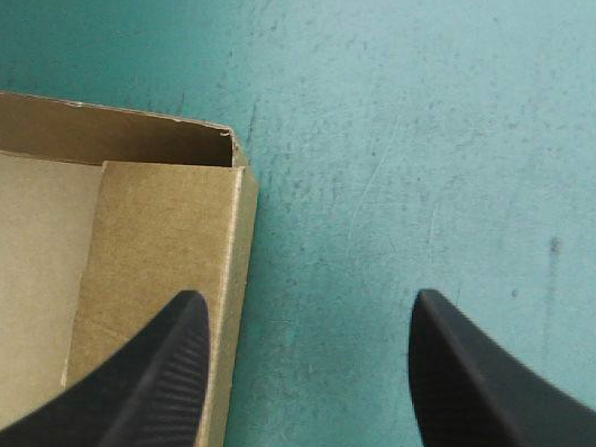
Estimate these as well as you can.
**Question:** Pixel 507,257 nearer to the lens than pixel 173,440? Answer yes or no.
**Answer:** No.

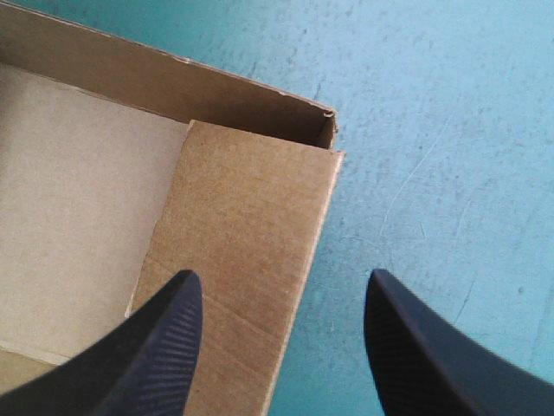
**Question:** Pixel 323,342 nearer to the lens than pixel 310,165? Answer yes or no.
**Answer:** No.

